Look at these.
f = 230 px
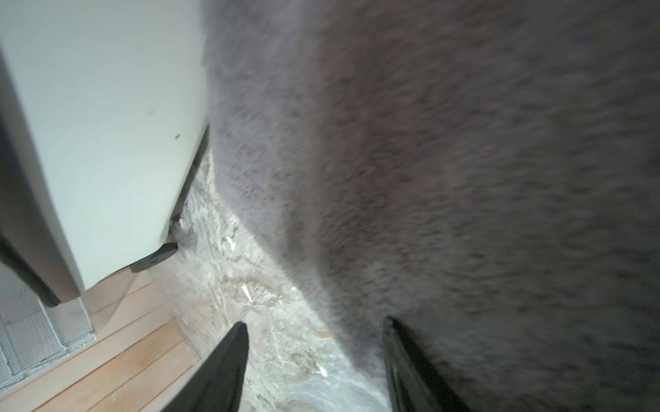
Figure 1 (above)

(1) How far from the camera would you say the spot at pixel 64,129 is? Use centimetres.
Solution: 8.9
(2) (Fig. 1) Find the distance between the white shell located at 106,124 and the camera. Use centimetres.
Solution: 10.0
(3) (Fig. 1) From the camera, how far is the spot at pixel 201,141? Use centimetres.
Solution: 18.3
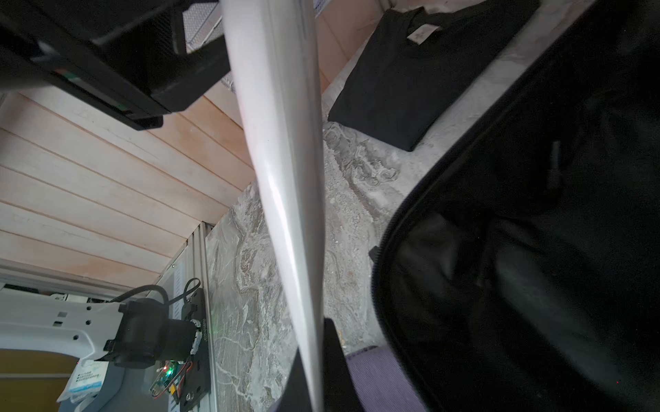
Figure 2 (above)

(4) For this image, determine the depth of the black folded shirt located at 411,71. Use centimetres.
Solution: 35.9
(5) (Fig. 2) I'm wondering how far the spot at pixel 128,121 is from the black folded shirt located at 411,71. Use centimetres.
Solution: 37.7
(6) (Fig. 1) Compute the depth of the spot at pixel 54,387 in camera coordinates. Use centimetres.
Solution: 51.9
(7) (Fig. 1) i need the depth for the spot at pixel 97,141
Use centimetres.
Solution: 10.2
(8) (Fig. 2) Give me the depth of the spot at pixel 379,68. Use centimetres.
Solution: 41.0
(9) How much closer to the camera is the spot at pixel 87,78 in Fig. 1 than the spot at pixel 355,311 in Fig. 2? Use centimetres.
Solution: 19.8
